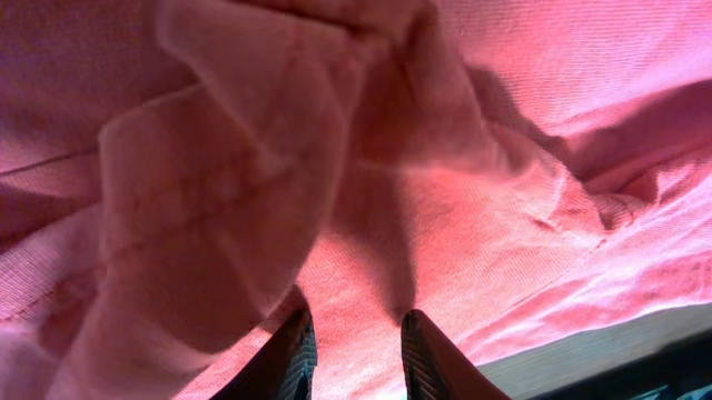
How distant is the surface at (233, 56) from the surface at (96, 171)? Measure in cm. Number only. 4.0
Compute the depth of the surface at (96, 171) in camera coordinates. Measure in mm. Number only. 75
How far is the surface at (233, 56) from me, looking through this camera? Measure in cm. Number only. 6.4
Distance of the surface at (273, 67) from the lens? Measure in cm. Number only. 6.6
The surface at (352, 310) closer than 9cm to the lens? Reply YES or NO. NO.
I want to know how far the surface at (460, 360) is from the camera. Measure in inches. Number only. 2.6
